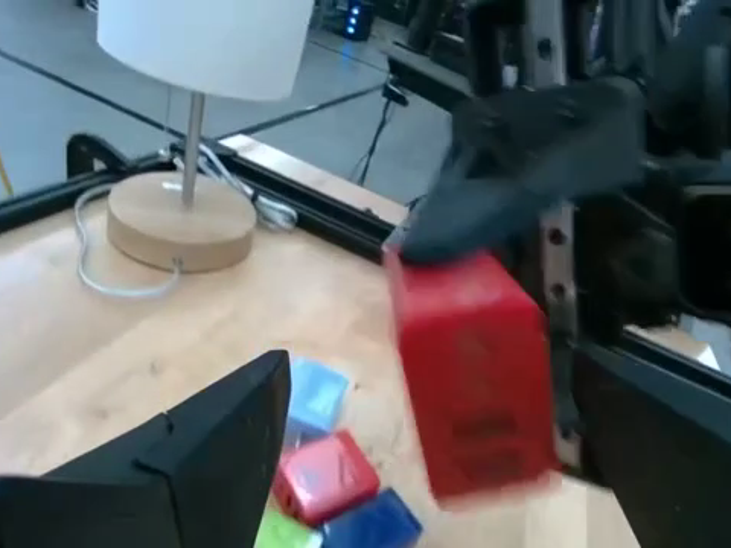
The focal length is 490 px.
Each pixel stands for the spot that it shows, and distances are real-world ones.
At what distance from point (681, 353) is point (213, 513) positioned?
63.9 centimetres

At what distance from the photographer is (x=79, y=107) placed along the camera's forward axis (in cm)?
275.3

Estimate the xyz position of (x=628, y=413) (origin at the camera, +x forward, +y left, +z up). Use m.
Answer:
(0.083, -0.046, -0.024)

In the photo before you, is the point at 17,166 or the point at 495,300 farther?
the point at 17,166

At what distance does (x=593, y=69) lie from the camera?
0.505ft

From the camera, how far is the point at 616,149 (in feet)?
0.436

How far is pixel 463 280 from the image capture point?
104 millimetres

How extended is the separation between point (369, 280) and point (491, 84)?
376 millimetres

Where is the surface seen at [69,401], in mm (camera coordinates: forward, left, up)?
(325, 193, -83)

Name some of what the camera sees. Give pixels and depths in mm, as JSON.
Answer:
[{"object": "block", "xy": [474, 373], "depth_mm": 95}]

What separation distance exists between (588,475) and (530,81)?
14.8 centimetres

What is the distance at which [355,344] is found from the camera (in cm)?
44.7

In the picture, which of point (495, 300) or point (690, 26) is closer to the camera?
point (495, 300)

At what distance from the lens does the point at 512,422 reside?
0.319ft

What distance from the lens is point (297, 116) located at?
136.24 inches

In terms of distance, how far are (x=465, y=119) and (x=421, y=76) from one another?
2.878 feet

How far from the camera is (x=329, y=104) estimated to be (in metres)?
3.931

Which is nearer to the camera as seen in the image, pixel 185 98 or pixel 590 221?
pixel 590 221
